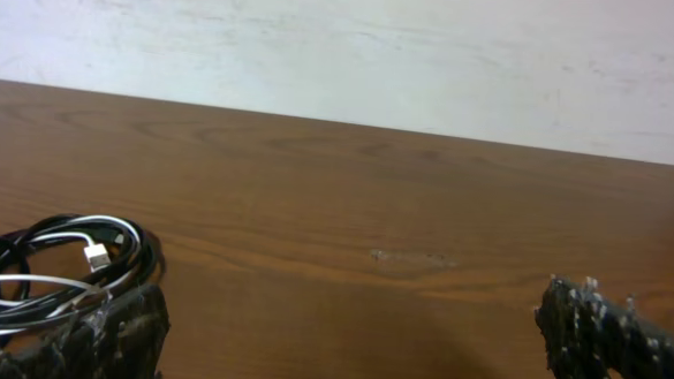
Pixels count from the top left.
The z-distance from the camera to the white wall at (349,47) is 0.55 m.
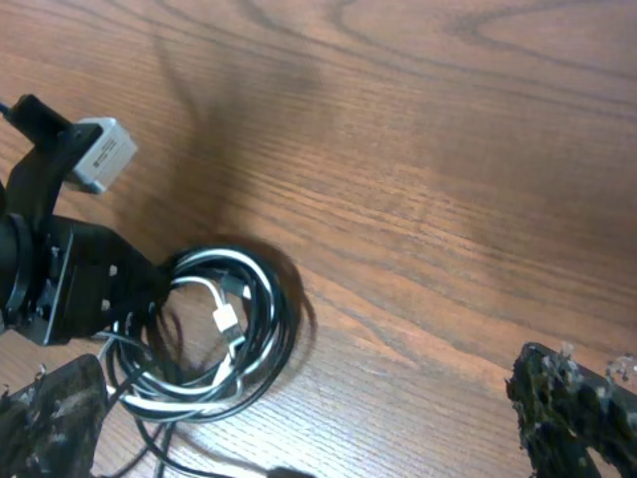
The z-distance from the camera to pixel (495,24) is 0.32 m.
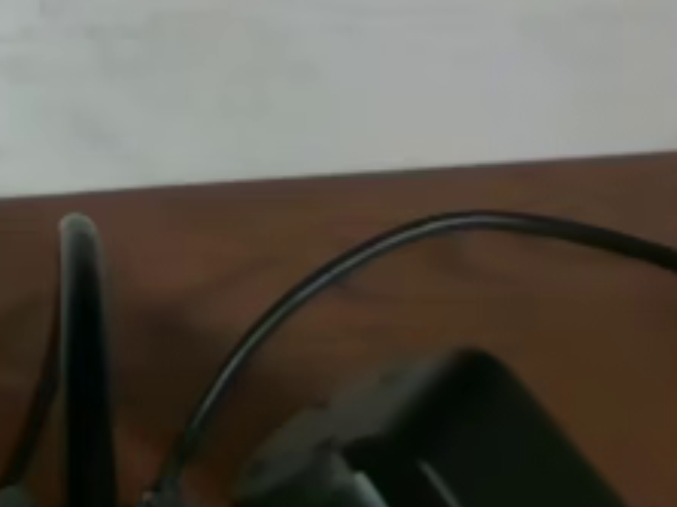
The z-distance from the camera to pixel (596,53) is 0.76 m.
